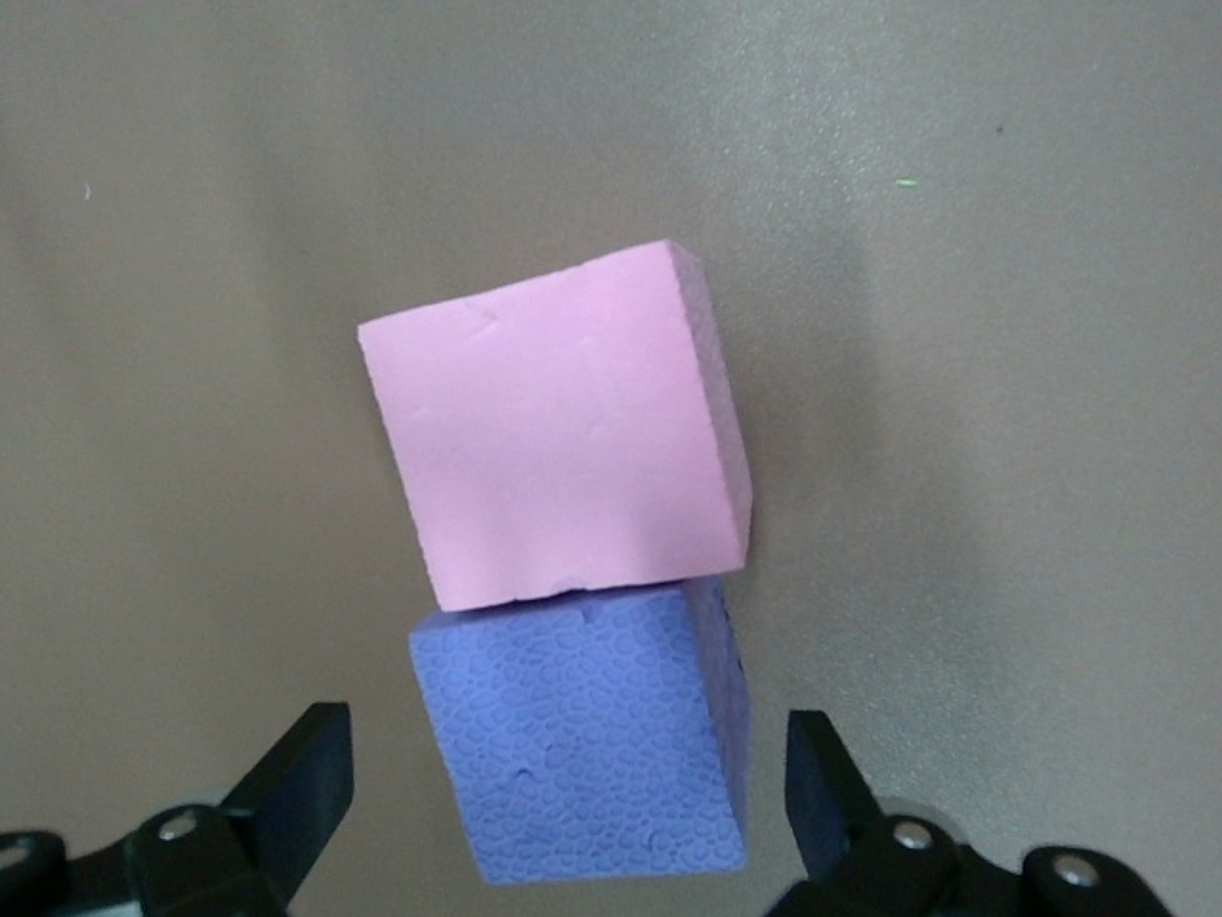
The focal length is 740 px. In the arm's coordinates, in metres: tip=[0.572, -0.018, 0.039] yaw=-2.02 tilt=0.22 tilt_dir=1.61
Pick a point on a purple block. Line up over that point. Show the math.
Purple block: at (592, 715)
Where the gripper would land: (570, 746)
Offset right in the picture ≈ 0.009 m
Offset up in the picture ≈ 0.016 m
Picture right, in the arm's axes = (cos(yaw), sin(yaw)) = (cos(-2.02), sin(-2.02)) = (-0.434, -0.901)
Picture up, in the arm's axes = (-sin(yaw), cos(yaw)) = (0.901, -0.434)
Move = offset right × picture right + offset up × picture up = 0.009 × (-0.434, -0.901) + 0.016 × (0.901, -0.434) = (0.011, -0.015) m
Goal = tip + move = (0.572, -0.018) + (0.011, -0.015) = (0.583, -0.033) m
Length of the move = √(0.011² + (-0.015)²) = 0.019 m
Lined up already (within 0.02 m)? 0.019 < 0.02, so yes
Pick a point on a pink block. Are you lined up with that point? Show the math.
Pink block: at (558, 409)
Where the gripper would land: (570, 746)
Offset right in the picture ≈ 0.004 m
Offset up in the picture ≈ 0.077 m
Picture right, in the arm's axes = (cos(yaw), sin(yaw)) = (cos(-2.02), sin(-2.02)) = (-0.434, -0.901)
Picture up, in the arm's axes = (-sin(yaw), cos(yaw)) = (0.901, -0.434)
Move = offset right × picture right + offset up × picture up = 0.004 × (-0.434, -0.901) + 0.077 × (0.901, -0.434) = (0.068, -0.037) m
Goal = tip + move = (0.572, -0.018) + (0.068, -0.037) = (0.640, -0.055) m
Length of the move = √(0.068² + (-0.037)²) = 0.077 m
Lined up (within 0.02 m)? 0.077 ≥ 0.02, so no
